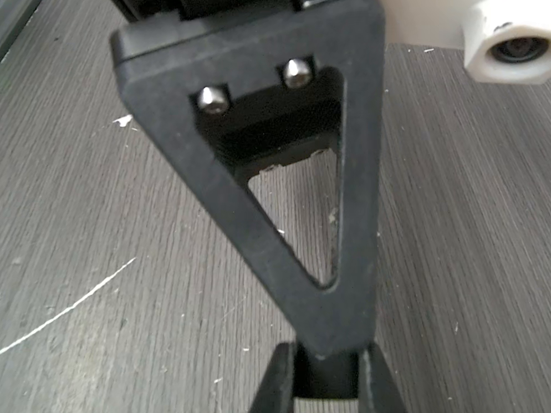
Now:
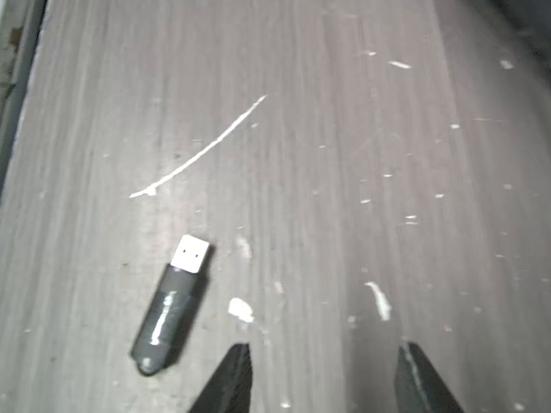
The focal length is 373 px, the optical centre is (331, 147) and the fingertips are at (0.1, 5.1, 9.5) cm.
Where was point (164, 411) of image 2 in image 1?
out of view
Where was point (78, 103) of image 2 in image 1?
out of view
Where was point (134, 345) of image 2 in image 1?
out of view
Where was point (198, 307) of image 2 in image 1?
out of view
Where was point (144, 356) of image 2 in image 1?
out of view
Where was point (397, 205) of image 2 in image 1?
[249, 385]
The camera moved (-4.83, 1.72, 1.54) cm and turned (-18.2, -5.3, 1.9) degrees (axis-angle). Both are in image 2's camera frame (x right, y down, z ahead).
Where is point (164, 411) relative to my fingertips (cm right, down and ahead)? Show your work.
Same point in image 1: out of view, so can't triangulate
Depth ≈ 14.9 cm
Right of the camera ≈ -6.6 cm
Down from the camera ≈ 9.8 cm
From the fingertips = (right, down, depth) − fingertips = (-6.6, 9.8, 14.9) − (0.1, 5.1, 9.5) = (-6.7, 4.7, 5.4) cm
Between the fingers? no
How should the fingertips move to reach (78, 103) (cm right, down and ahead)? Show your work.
Same point in image 1: out of view, so can't triangulate
Depth ≈ 19.7 cm
Right of the camera = (x − centre x) × depth ÷ focal length = (78 − 331) × 19.7 ÷ 373 = -13.4 cm
Down from the camera = (y − centre y) × depth ÷ focal length = (103 − 147) × 19.7 ÷ 373 = -2.3 cm
From the fingertips = (right, down, depth) − fingertips = (-13.4, -2.3, 19.7) − (0.1, 5.1, 9.5) = (-13.5, -7.4, 10.2) cm
Between the fingers? no
